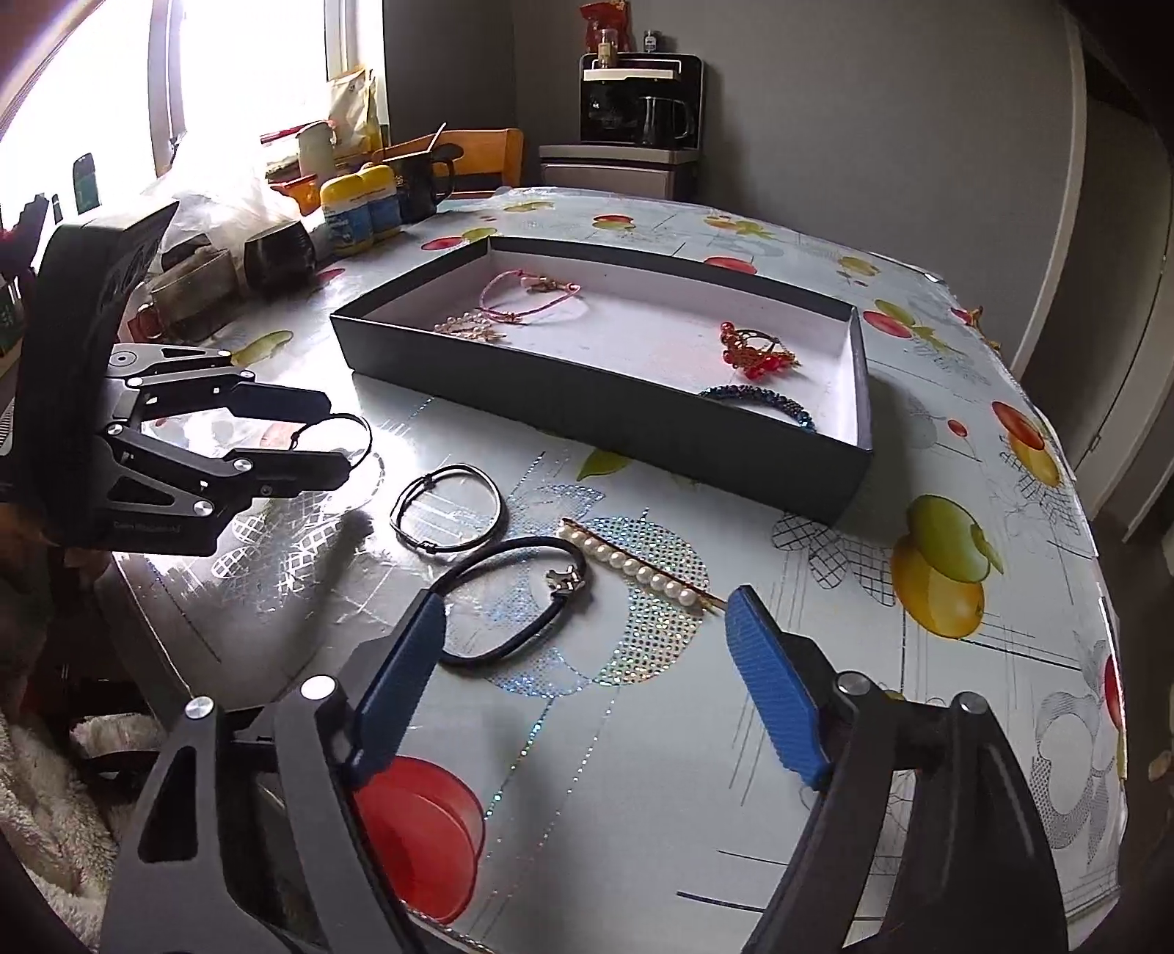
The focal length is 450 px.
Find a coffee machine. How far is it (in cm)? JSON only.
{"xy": [642, 111], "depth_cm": 100.5}
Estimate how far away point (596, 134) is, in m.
1.181
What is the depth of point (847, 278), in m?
0.413
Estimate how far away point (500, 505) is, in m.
0.177
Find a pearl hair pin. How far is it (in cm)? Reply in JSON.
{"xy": [593, 544], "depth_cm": 16.0}
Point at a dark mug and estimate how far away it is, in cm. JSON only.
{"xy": [422, 197], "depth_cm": 56.9}
